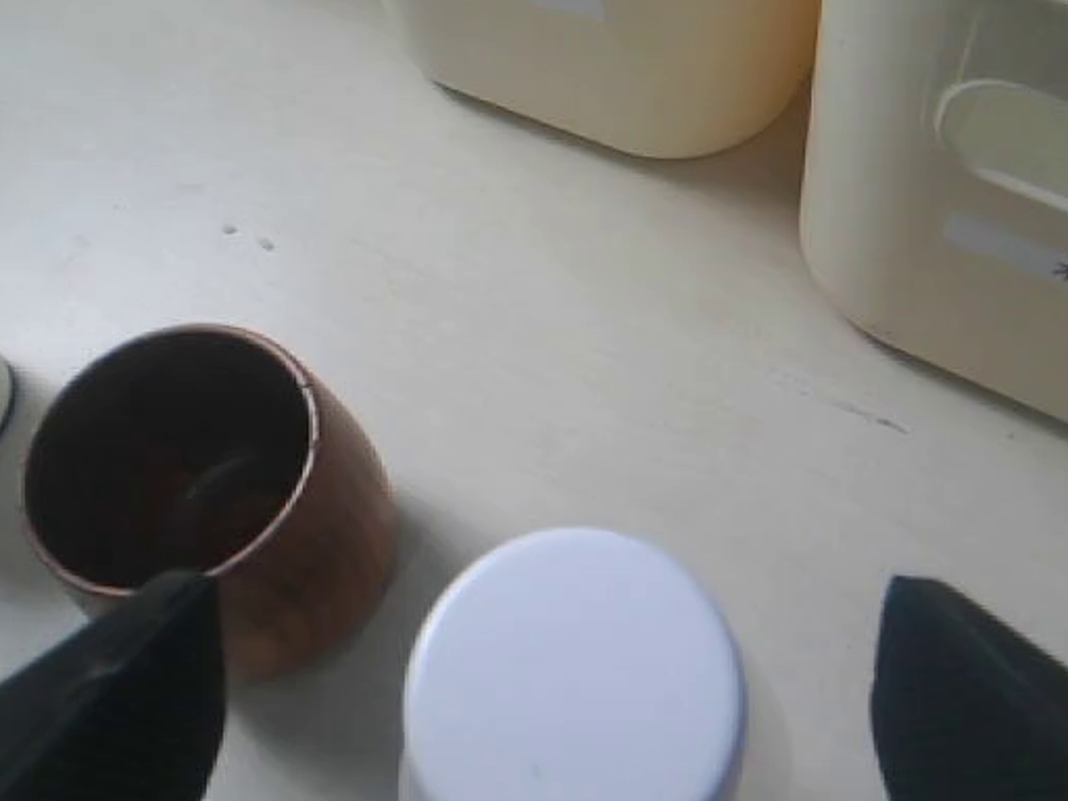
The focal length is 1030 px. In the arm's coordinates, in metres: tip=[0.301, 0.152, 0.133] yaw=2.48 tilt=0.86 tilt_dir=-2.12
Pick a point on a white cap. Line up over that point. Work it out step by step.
White cap: pixel (578, 699)
Spot straight below the gripper: (555, 645)
Offset right in the picture ≈ 0.004 m
Offset up in the picture ≈ -0.006 m
Picture right, in the arm's axes = (cos(yaw), sin(yaw)) = (cos(2.48), sin(2.48)) = (-0.789, 0.614)
Picture up, in the arm's axes = (-sin(yaw), cos(yaw)) = (-0.614, -0.789)
Move = offset right × picture right + offset up × picture up = 0.004 × (-0.789, 0.614) + (-0.006) × (-0.614, -0.789) = (0.001, 0.007) m
New position = tip + move = (0.301, 0.152) + (0.001, 0.007) = (0.302, 0.159) m
Length of the move = √(0.001² + 0.007²) = 0.007 m
Lined up to begin with (within 0.02 m)? 0.007 < 0.02, so yes
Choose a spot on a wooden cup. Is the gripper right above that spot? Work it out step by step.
Wooden cup: pixel (211, 489)
Spot straight below the gripper: (555, 645)
Offset right in the picture ≈ -0.106 m
Offset up in the picture ≈ 0.073 m
Picture right, in the arm's axes = (cos(yaw), sin(yaw)) = (cos(2.48), sin(2.48)) = (-0.789, 0.614)
Picture up, in the arm's axes = (-sin(yaw), cos(yaw)) = (-0.614, -0.789)
Move = offset right × picture right + offset up × picture up = -0.106 × (-0.789, 0.614) + 0.073 × (-0.614, -0.789) = (0.039, -0.123) m
New position = tip + move = (0.301, 0.152) + (0.039, -0.123) = (0.340, 0.029) m
Length of the move = √(0.039² + (-0.123)²) = 0.129 m
Lined up (within 0.02 m)? 0.129 ≥ 0.02, so no
